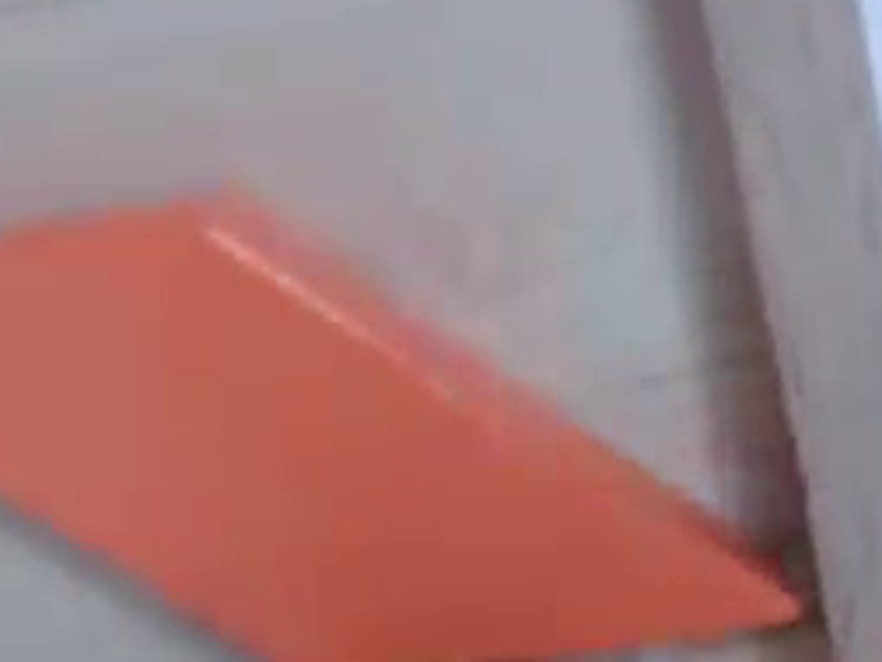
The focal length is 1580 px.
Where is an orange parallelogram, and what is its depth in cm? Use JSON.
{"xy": [166, 380], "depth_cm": 10.6}
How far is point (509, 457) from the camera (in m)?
0.11
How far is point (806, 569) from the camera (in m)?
0.12
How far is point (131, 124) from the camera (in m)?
0.11
